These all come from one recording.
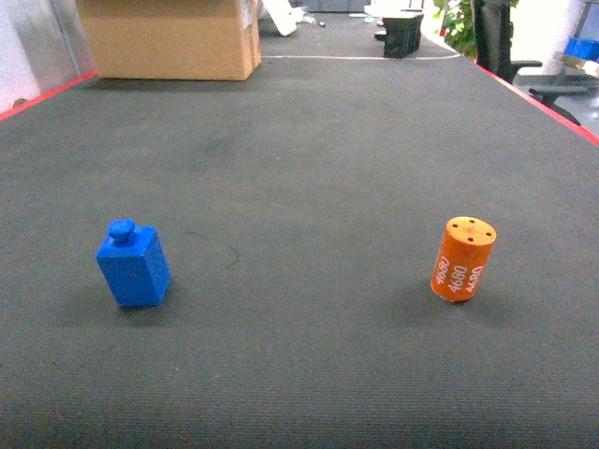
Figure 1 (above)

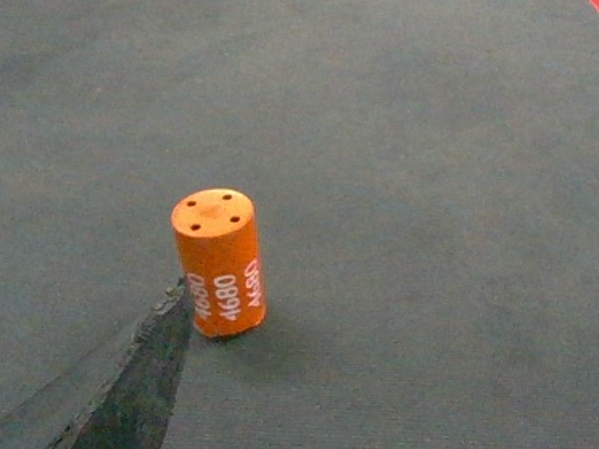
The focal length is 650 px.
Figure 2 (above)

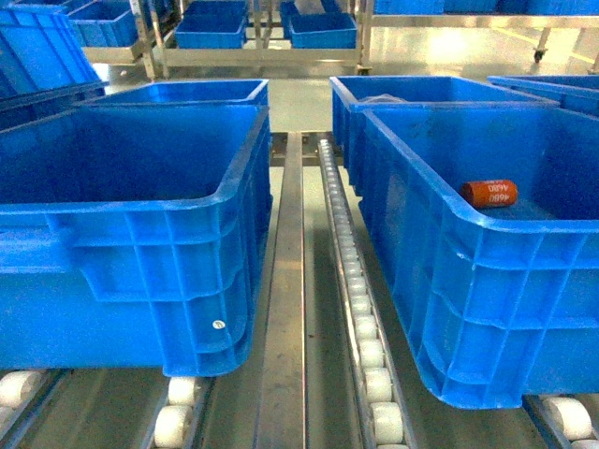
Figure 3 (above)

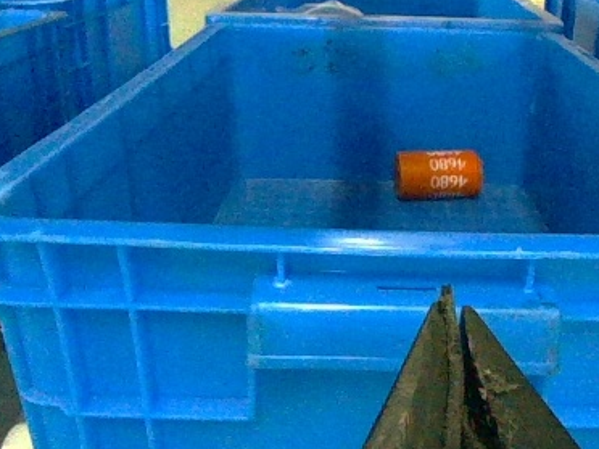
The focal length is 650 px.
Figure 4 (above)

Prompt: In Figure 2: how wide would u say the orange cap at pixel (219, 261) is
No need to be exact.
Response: My estimate is 0.04 meters.

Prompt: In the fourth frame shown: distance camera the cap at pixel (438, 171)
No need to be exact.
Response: About 0.60 meters.

